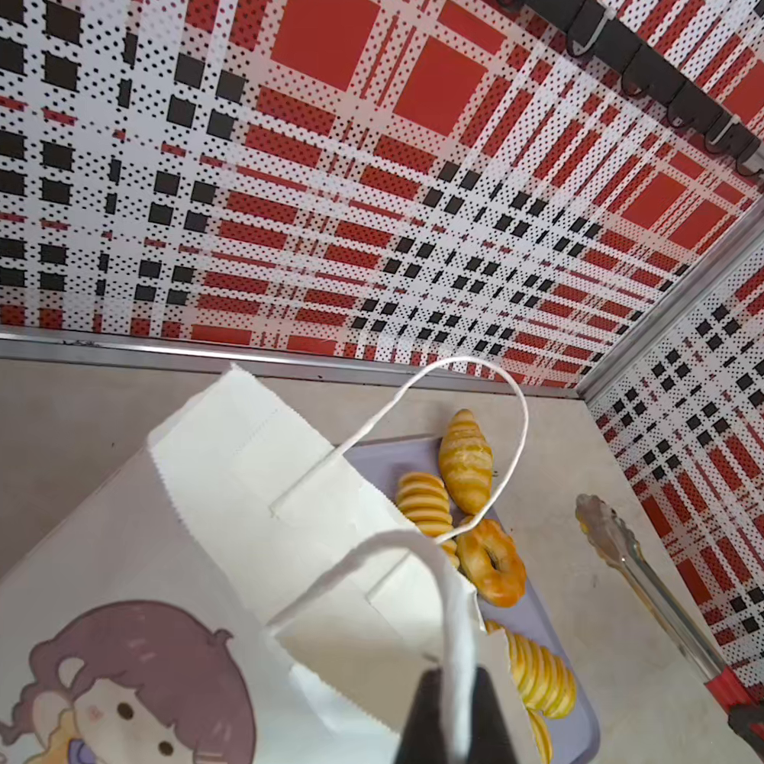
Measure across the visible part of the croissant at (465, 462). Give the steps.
Real size ≈ 10.4 cm
Opposite edges: (448, 425), (485, 503)
Size in pixels = √((485 - 448)² + (503 - 425)²) = 86 px
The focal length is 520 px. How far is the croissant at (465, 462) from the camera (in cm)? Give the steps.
Depth = focal length × real size / size in pixels = 520 × 10.4 / 86 = 62.9 cm
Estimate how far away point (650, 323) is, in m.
0.915
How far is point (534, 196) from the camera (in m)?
0.632
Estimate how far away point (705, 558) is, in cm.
85.0
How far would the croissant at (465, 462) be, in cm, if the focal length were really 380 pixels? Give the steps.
Depth = focal length × real size / size in pixels = 380 × 10.4 / 86 = 46.0 cm
